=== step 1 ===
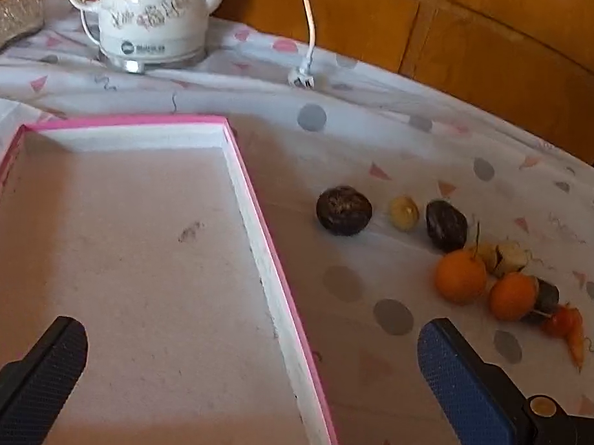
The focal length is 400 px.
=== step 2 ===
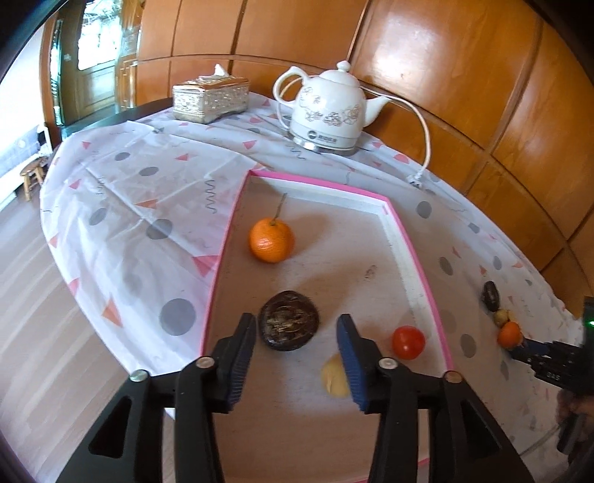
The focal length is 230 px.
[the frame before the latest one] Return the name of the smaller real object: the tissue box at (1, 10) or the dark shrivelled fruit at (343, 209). dark shrivelled fruit
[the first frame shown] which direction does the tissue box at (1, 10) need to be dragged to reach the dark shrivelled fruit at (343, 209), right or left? right
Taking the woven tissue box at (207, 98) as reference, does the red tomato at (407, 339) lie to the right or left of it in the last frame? right
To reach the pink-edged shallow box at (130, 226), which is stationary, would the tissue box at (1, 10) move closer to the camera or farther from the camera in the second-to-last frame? closer
